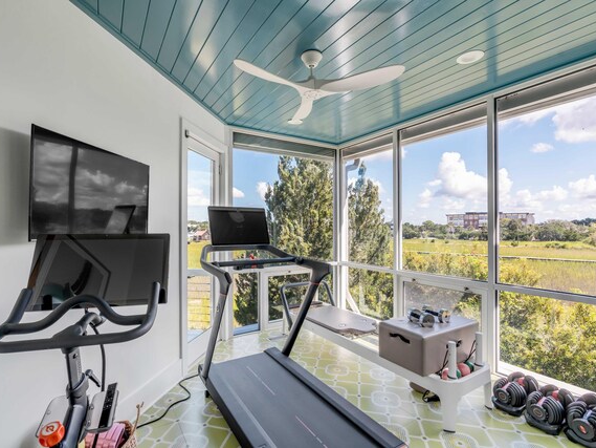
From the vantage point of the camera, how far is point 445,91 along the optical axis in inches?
111

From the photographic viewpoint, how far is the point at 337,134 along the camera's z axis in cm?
411

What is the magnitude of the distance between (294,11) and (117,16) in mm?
1057

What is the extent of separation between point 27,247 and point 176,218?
4.06 feet

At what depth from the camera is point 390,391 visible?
8.32 feet

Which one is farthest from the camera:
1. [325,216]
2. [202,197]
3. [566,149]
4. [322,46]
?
[325,216]

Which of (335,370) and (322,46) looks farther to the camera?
(335,370)

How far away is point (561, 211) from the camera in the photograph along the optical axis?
97.3 inches

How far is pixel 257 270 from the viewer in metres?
3.81

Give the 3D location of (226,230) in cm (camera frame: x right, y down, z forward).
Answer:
(-65, 6, 270)

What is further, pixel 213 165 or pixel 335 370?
pixel 213 165

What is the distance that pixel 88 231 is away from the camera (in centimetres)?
164

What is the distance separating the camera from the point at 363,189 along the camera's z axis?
4.23 metres

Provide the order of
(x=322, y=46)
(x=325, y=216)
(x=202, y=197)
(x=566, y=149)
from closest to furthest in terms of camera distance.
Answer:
(x=322, y=46), (x=566, y=149), (x=202, y=197), (x=325, y=216)

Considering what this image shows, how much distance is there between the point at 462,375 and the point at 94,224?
8.75 ft

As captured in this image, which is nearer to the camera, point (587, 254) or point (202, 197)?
point (587, 254)

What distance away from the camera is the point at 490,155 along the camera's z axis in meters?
2.84

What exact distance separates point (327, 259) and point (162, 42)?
327cm

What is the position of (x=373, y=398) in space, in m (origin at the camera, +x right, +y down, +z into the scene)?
(0.60, 1.40, 2.44)

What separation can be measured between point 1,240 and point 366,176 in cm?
375

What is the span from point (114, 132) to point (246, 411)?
2047 millimetres

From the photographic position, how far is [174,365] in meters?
2.63

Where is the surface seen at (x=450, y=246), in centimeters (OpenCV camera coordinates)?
(157, 23, 316)
